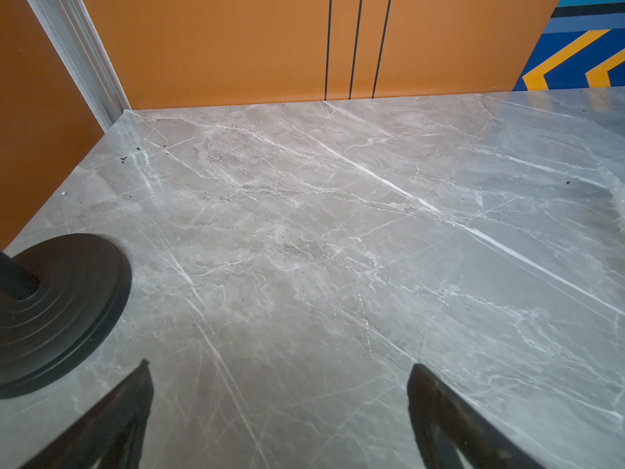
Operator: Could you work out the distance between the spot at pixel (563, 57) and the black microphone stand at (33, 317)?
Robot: 63.6 cm
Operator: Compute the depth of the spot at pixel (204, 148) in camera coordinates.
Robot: 30.7 cm
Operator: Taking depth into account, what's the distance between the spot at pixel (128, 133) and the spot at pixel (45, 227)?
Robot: 16.4 cm
